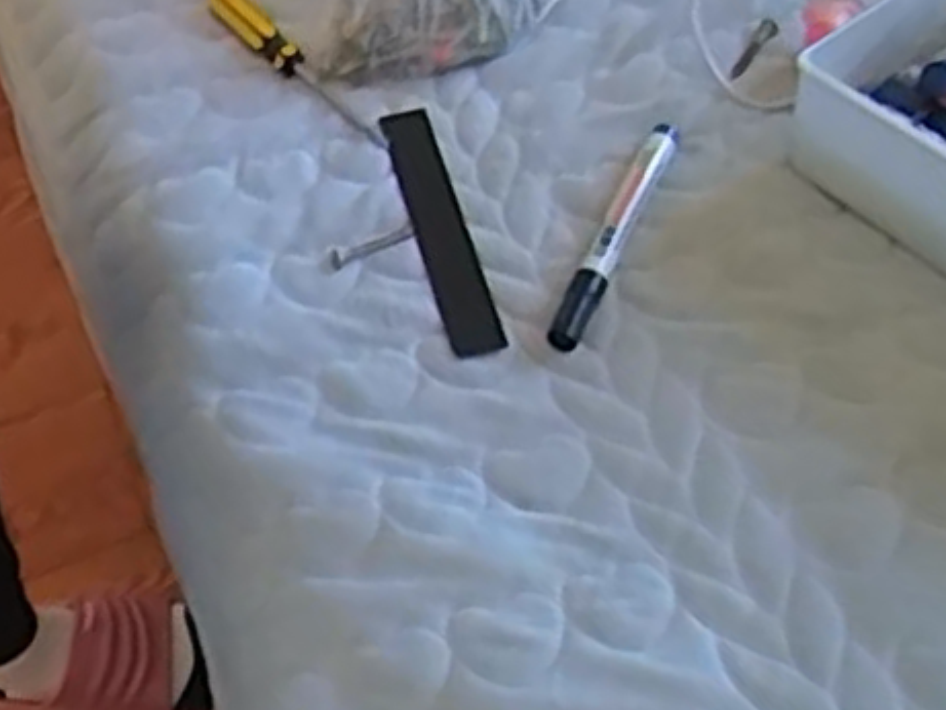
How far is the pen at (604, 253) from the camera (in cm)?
57.5
